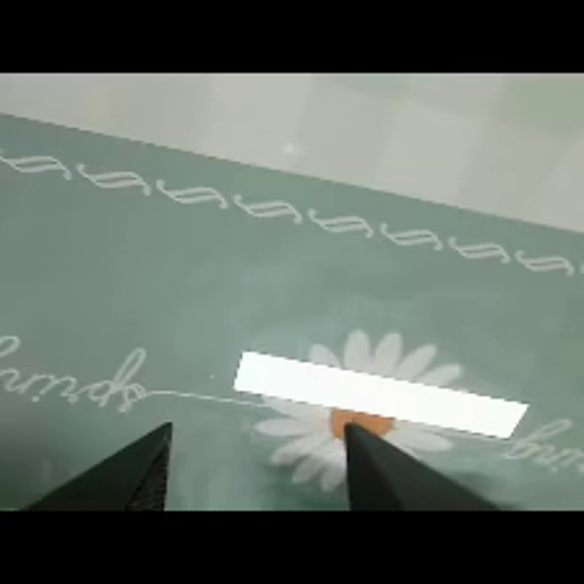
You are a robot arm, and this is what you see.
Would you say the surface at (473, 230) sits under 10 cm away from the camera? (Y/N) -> N
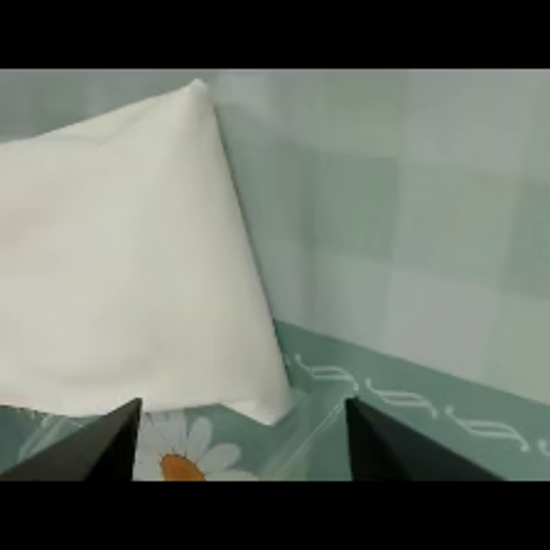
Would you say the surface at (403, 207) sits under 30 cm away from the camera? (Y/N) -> Y
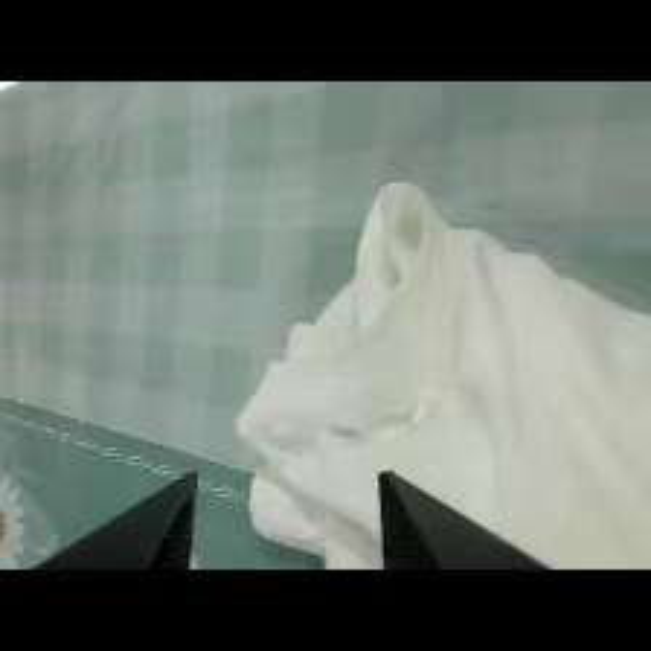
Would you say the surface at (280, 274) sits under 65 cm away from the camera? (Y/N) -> Y
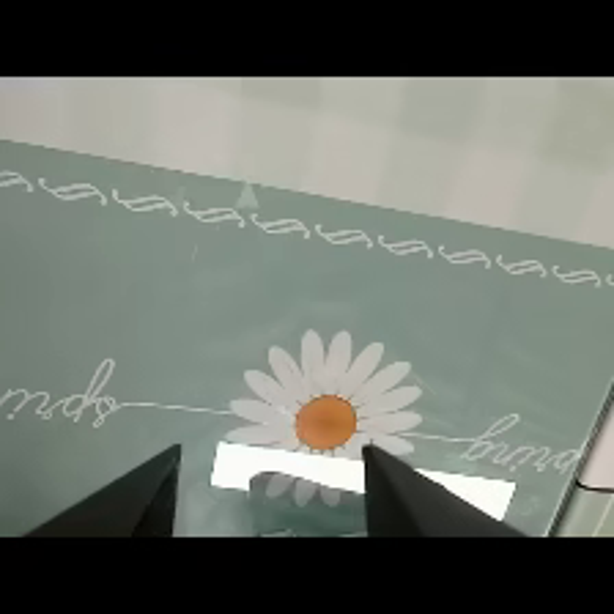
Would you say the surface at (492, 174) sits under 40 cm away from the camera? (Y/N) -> Y
